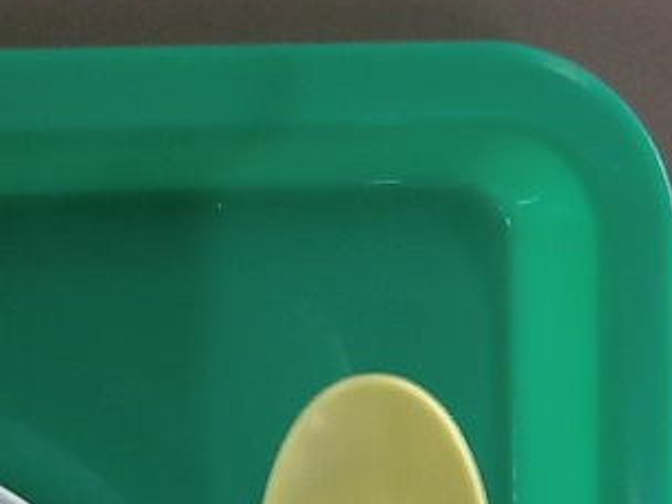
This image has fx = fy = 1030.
camera depth of the point at (100, 348) ... 216 millimeters
the point at (127, 231) range from camera ... 215 millimeters
the point at (527, 363) distance from lens ... 221 millimeters
direct distance the point at (303, 195)–the point at (100, 348) ... 54 millimeters
